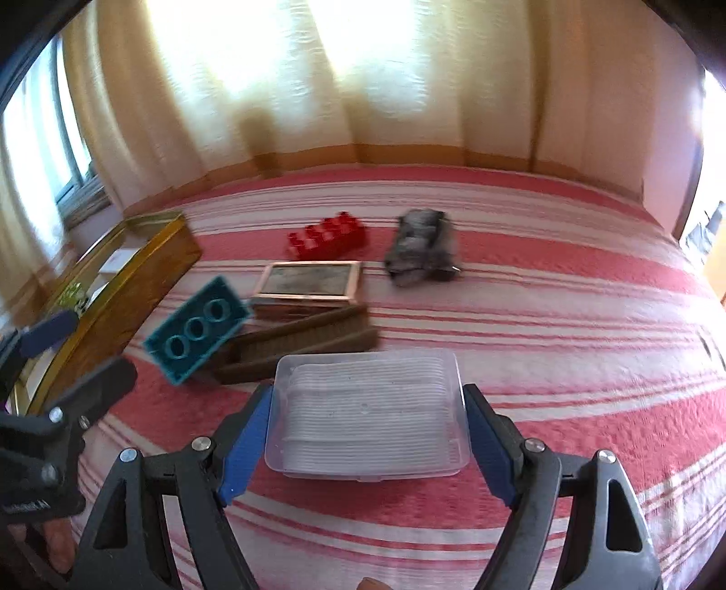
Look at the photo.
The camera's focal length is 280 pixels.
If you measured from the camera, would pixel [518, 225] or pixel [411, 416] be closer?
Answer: pixel [411, 416]
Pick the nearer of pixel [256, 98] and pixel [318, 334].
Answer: pixel [318, 334]
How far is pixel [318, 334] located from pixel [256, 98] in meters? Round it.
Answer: 0.39
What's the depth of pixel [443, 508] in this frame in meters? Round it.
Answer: 0.10
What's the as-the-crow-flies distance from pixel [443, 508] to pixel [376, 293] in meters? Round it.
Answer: 0.14
